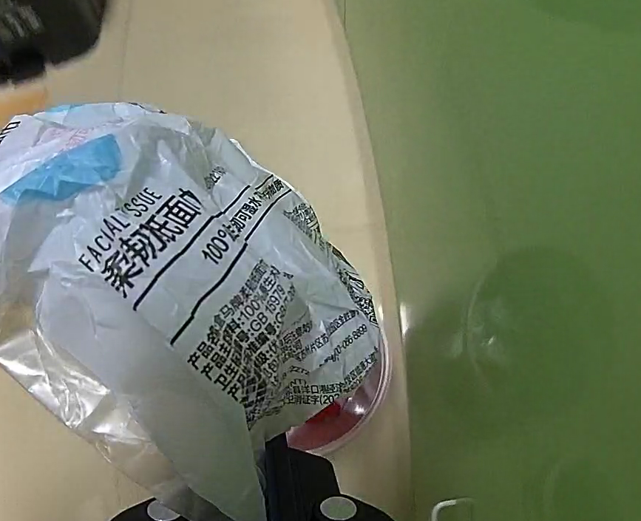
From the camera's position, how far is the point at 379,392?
17.71 inches

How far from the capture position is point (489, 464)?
28.8 cm

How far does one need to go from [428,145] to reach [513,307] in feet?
0.641

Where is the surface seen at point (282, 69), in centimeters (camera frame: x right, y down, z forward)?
(-6.1, -36.3, 80.7)

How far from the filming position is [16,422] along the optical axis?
0.629 meters

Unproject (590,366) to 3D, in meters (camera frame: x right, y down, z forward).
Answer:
(0.117, 0.040, 0.165)

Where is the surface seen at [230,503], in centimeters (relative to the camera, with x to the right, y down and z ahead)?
(-1.5, 4.3, 7.2)

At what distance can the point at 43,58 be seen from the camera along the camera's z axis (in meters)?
0.812

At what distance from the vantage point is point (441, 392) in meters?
0.441

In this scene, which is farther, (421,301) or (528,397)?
(421,301)

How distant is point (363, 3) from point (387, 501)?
715 millimetres

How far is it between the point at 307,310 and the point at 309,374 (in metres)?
0.014

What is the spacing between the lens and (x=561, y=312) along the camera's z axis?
0.628 ft

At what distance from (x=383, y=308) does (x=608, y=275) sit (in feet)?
1.754

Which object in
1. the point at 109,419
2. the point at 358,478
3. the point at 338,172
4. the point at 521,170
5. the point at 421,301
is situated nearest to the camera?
the point at 109,419

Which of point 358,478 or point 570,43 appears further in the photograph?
point 358,478

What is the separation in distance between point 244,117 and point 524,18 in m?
0.657

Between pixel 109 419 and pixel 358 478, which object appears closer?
pixel 109 419

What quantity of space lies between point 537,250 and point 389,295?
0.477 metres

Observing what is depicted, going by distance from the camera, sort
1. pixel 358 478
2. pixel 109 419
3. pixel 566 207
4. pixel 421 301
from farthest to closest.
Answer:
pixel 358 478
pixel 421 301
pixel 566 207
pixel 109 419

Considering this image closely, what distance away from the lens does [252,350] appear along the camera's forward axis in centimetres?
8.2

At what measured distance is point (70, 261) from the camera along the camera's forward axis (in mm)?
67

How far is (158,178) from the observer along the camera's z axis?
7.9cm
